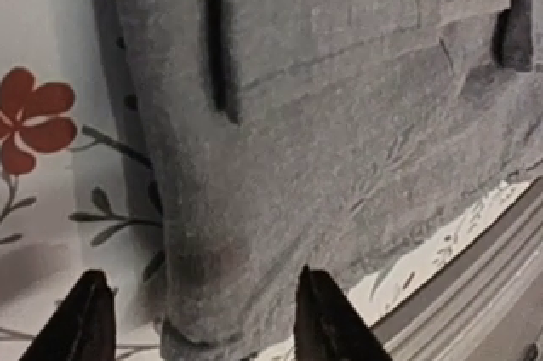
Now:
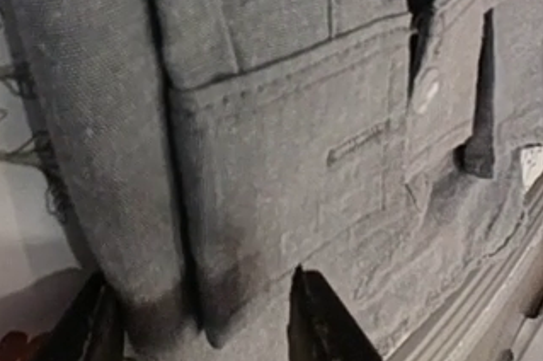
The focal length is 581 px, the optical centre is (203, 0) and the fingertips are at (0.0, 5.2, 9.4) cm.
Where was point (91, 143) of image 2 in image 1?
out of view
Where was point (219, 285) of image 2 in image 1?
[244, 37]
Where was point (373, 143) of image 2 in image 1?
out of view
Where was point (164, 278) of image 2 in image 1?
[181, 2]
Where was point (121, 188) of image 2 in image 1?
out of view
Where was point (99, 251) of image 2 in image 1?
out of view
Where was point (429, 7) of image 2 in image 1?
out of view
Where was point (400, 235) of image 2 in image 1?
[437, 99]
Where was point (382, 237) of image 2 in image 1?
[417, 93]
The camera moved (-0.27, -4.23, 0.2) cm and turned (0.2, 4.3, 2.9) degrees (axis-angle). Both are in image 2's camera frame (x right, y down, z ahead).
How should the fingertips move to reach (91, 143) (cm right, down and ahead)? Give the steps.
Same point in image 1: out of view, so can't triangulate
Depth ≈ 7.4 cm
Right of the camera = (x - centre x) * depth / focal length = (91 - 203) * 7.4 / 581 = -1.4 cm
Down from the camera = (y - centre y) * depth / focal length = (143 - 0) * 7.4 / 581 = 1.8 cm
Offset = (right, down, depth) - fingertips = (-1.4, 1.8, 7.4) - (0.0, 5.2, 9.4) = (-1.4, -3.4, -2.0) cm
Would the fingertips close on that exact spot? no
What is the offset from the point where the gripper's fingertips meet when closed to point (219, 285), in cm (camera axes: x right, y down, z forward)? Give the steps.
Same point in image 1: (244, 37)
Lens distortion: too large to triangulate
Depth ≈ 9.2 cm
Right of the camera ≈ 0.3 cm
Down from the camera ≈ 4.9 cm
Offset = (right, down, depth) - fingertips = (0.3, 4.9, 9.2) - (0.0, 5.2, 9.4) = (0.3, -0.3, -0.2) cm
Would the fingertips close on that exact spot? yes
